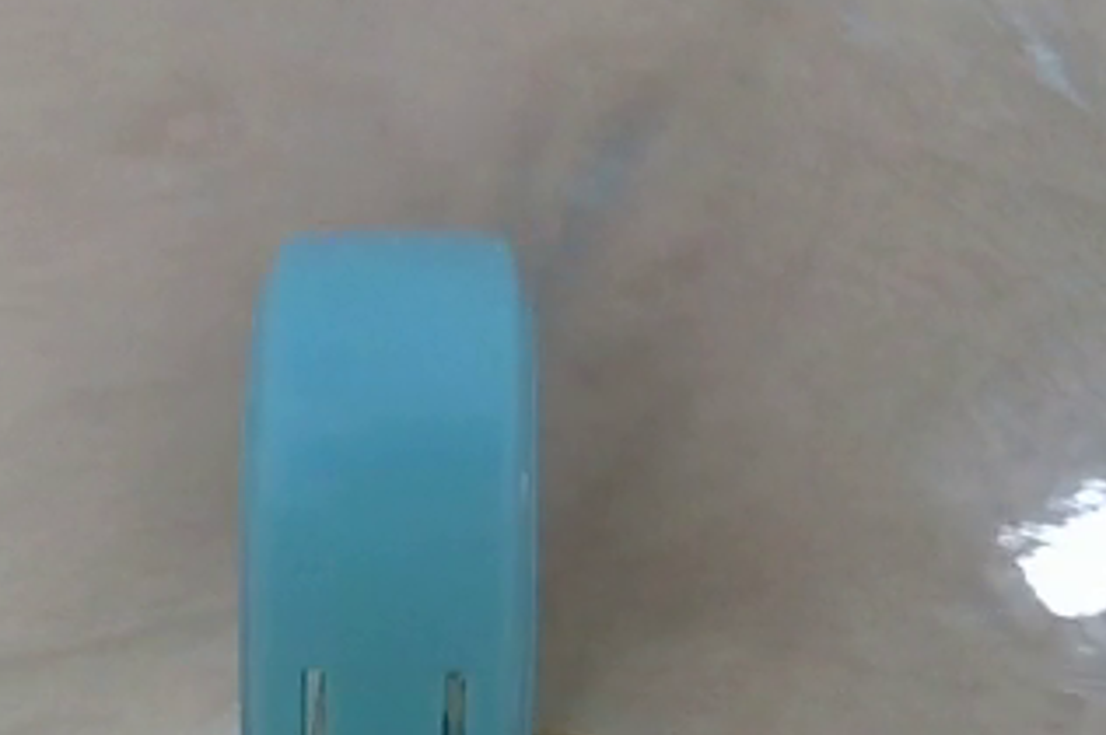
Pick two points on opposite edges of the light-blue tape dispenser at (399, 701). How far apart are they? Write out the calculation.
Real size ~ 1.6 cm
Edges: (243, 701), (530, 701)
Size in the image = 530 - 243 = 287 px
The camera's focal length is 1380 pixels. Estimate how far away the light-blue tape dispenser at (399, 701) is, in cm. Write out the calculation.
Depth = focal length * real size / size in the image = 1380 * 1.6 / 287 = 7.7 cm
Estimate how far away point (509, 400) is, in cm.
7.6
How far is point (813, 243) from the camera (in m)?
0.10
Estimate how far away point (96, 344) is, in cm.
11.3
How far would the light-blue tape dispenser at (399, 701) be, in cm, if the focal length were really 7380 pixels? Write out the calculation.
Depth = focal length * real size / size in the image = 7380 * 1.6 / 287 = 41.1 cm
